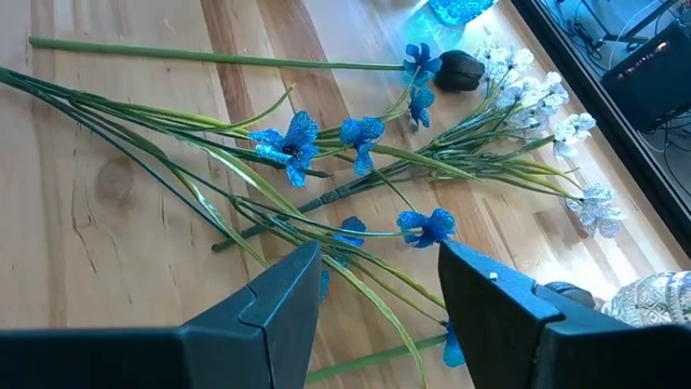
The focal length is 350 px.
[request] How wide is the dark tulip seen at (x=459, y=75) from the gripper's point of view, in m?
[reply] 0.040 m
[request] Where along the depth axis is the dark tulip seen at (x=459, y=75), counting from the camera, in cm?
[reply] 30.8 cm
